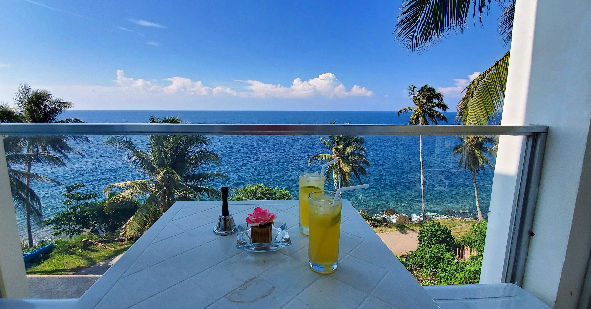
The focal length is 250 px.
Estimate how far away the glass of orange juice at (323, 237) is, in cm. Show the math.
Edge pixels: (325, 190), (325, 274)
Real size ~ 21.4 cm
Size in pixels = 274 - 190 = 84 px
Depth = focal length * real size / size in pixels = 250 * 21.4 / 84 = 63.7 cm
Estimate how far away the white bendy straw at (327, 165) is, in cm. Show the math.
Edge pixels: (338, 157), (321, 176)
Real size ~ 9.3 cm
Size in pixels = sqrt((338 - 321)**2 + (176 - 157)**2) = 25 px
Depth = focal length * real size / size in pixels = 250 * 9.3 / 25 = 93.0 cm
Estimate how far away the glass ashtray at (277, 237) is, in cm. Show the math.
Edge pixels: (236, 238), (290, 237)
Real size ~ 16.9 cm
Size in pixels = sqrt((290 - 236)**2 + (238 - 237)**2) = 54 px
Depth = focal length * real size / size in pixels = 250 * 16.9 / 54 = 78.2 cm
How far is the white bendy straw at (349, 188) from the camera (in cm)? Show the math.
Edge pixels: (333, 198), (368, 184)
Real size ~ 9.9 cm
Size in pixels = sqrt((368 - 333)**2 + (198 - 184)**2) = 38 px
Depth = focal length * real size / size in pixels = 250 * 9.9 / 38 = 65.1 cm
